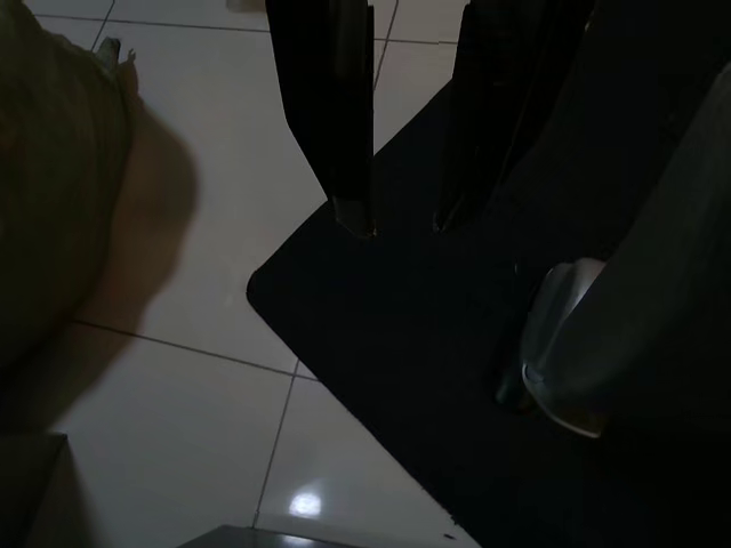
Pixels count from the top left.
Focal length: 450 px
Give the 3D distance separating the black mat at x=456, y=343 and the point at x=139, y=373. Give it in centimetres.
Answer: Just about 41.2 cm.
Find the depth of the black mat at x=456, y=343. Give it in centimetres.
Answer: About 56.4 cm.
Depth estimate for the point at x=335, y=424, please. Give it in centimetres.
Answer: Approximately 55.5 cm.
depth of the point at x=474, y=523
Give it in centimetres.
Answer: 51.4 cm, roughly.
